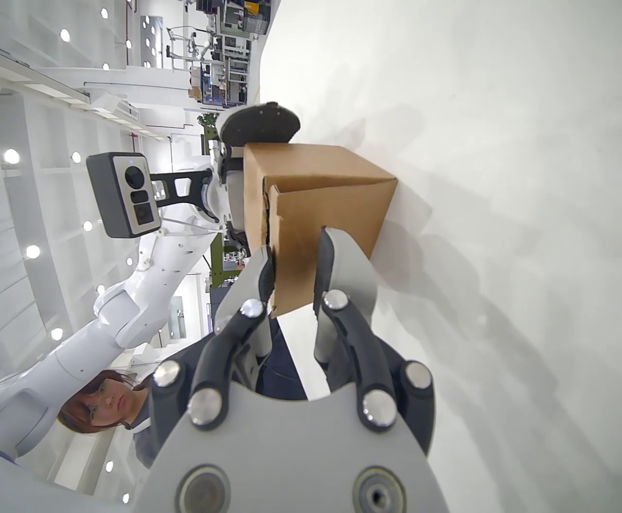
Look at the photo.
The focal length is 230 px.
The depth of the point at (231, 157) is 7.9 in.
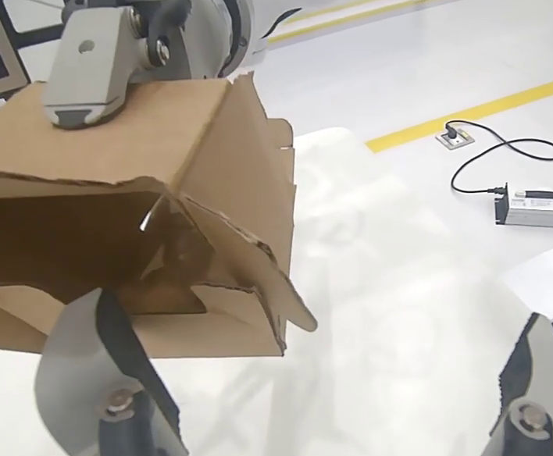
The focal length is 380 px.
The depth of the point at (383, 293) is 13.0 in.
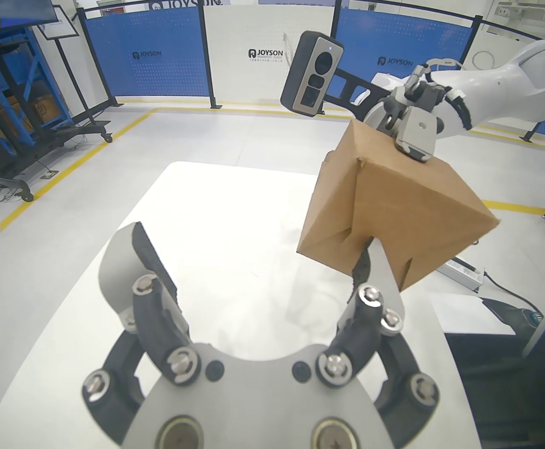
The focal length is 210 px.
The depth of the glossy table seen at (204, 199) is 19.2 in.
